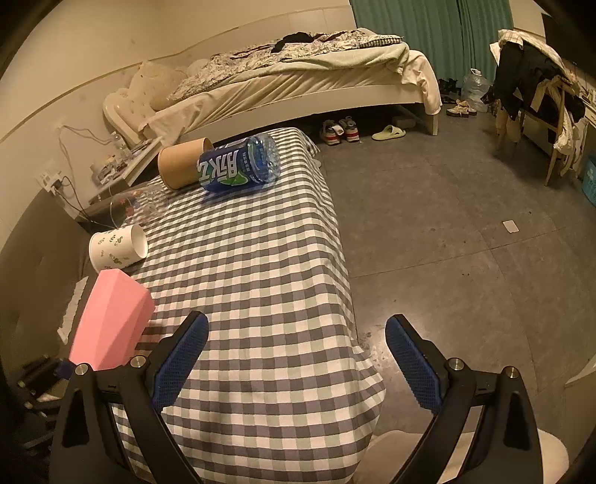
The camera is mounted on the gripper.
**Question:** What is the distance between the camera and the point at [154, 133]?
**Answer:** 117.6 centimetres

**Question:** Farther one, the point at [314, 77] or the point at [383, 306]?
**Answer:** The point at [314, 77]

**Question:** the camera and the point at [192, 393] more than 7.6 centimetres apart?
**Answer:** Yes

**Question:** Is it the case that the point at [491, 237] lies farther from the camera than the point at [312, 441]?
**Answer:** Yes

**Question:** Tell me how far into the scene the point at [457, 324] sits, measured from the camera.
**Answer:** 55.9 centimetres

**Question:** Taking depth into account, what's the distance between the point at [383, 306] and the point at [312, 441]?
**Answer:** 61.9 centimetres

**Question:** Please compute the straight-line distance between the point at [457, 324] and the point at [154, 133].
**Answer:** 188.8 centimetres

